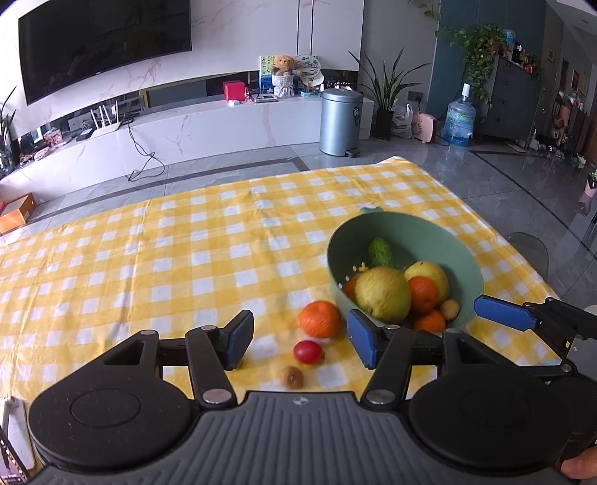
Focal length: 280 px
* **the large yellow-green fruit @ (383, 292) ↔ the small red fruit @ (308, 352) distance:** 101 mm
* **excess range of the pear @ (428, 272) relative to the large yellow-green fruit @ (383, 292):** 70 mm
* **camera range to the spot at pixel (105, 311):** 318 mm
* **less depth (the small brown fruit @ (292, 377) vs the yellow checked tablecloth @ (187, 254)):** The small brown fruit
* **the green bowl @ (459, 257) minus the small red fruit @ (308, 352) depth:** 48 mm
* **the cucumber @ (380, 251) camera range:** 356 mm
